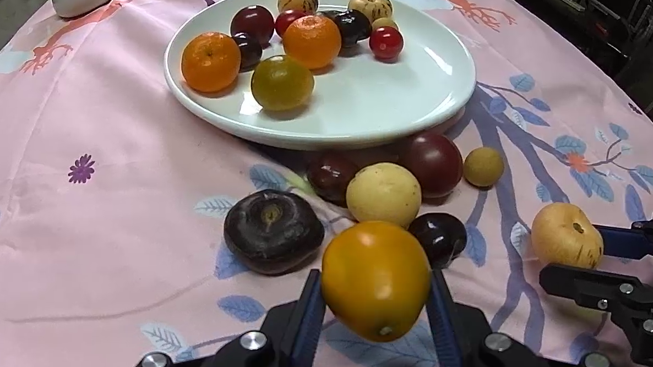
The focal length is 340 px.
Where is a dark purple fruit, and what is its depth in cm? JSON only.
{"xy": [440, 233], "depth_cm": 16.6}
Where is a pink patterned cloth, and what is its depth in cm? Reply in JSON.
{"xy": [103, 258], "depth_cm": 14.1}
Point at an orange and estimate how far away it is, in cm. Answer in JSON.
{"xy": [311, 39], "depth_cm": 23.6}
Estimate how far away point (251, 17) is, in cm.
24.9
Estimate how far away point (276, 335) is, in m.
0.081
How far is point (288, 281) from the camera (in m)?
0.158
